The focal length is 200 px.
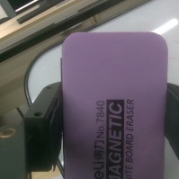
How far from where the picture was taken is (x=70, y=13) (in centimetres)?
129.7

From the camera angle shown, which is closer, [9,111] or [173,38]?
[173,38]

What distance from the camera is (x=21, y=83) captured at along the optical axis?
1358 millimetres

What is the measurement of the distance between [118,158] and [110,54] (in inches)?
1.80

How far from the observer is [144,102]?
3.35 inches

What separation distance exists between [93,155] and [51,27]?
1.237 meters

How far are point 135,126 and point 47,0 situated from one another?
175.9cm

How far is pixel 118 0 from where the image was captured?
109.8 centimetres

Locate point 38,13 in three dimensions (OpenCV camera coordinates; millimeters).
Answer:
(-372, -556, 1409)

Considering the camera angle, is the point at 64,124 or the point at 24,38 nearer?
the point at 64,124

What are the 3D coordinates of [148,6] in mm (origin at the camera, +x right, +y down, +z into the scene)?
(48, -68, 158)

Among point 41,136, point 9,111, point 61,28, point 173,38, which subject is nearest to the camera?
point 41,136

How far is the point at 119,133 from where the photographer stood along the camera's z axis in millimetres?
86

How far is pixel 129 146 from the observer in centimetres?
8.6

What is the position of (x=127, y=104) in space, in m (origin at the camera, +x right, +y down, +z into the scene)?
(0.017, 0.007, 0.085)

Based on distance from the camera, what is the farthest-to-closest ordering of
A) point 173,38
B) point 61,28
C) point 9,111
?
1. point 9,111
2. point 61,28
3. point 173,38

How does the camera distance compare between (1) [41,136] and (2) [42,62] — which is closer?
(1) [41,136]

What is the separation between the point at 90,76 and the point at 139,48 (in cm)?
2.5

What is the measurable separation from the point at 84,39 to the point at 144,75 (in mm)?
31

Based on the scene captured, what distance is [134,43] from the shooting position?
0.275 feet

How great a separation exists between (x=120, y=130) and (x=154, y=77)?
0.027 m

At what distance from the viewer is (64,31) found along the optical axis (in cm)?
126.1

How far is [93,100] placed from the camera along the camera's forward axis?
0.283 ft
